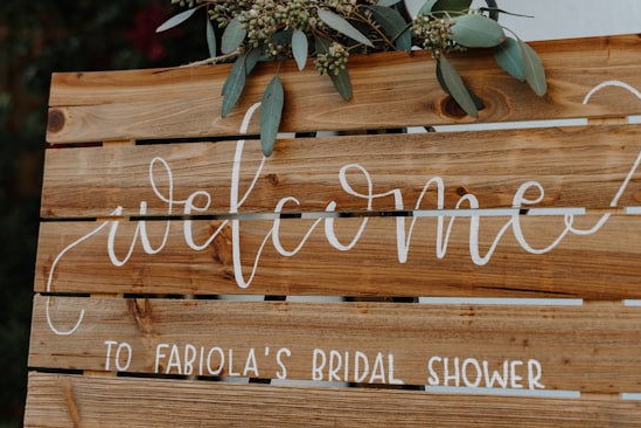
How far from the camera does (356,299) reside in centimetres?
131

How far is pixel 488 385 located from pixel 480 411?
0.10ft

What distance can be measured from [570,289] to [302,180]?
362 millimetres

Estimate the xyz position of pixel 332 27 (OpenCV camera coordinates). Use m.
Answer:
(0.01, -0.24, 1.22)

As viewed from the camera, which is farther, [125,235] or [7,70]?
[7,70]

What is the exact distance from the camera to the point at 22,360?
101 inches

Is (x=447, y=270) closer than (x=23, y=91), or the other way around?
(x=447, y=270)

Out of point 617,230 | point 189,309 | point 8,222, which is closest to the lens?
point 617,230

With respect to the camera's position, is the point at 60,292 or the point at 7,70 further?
the point at 7,70

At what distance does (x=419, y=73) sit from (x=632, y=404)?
1.51ft

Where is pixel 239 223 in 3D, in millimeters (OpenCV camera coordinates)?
(-105, 13, 1271)

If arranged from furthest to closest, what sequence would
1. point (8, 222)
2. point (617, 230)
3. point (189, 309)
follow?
point (8, 222) > point (189, 309) > point (617, 230)

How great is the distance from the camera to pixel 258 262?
1253mm

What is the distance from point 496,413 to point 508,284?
0.49 feet

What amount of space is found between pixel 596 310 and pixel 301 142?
1.39 feet

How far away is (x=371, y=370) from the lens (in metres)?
1.18

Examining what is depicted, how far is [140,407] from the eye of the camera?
4.29 ft

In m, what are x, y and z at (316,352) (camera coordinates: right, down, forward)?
(0.00, 0.17, 1.21)

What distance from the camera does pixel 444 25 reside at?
44.5 inches

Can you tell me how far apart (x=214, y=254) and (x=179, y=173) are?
4.8 inches

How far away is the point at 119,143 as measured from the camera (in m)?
1.36

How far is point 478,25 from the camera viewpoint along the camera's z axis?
1.12 m

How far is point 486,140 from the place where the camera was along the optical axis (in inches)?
44.9
